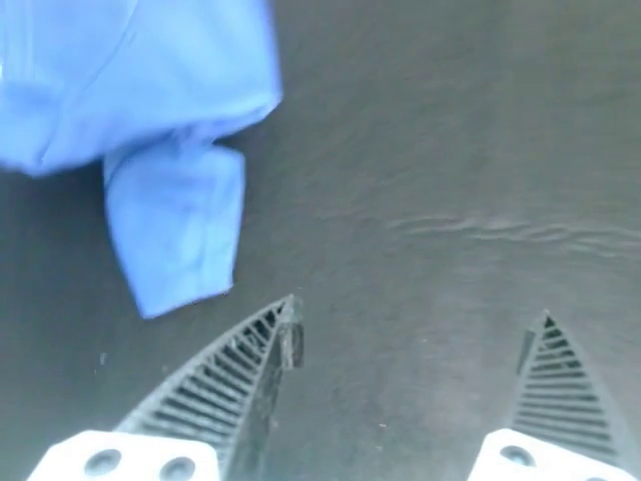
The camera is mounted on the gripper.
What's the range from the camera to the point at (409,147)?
Estimated at 29.0 cm.
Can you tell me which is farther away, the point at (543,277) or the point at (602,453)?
That would be the point at (543,277).
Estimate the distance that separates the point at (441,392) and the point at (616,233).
Best guess: 14.7 cm.
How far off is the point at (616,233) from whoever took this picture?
The depth is 28.3 cm.
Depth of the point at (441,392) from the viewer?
27.2 cm.
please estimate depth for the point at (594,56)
30.0 cm.
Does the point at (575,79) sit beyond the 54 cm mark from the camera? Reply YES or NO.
NO
